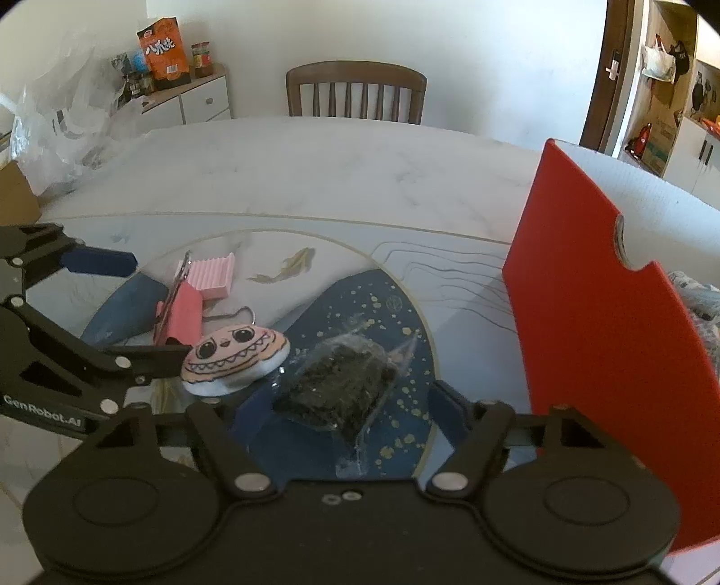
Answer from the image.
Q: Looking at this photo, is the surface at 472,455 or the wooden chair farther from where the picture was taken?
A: the wooden chair
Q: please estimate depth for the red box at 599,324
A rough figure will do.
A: 110 millimetres
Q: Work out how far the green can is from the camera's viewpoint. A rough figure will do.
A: The camera can't see the green can from here.
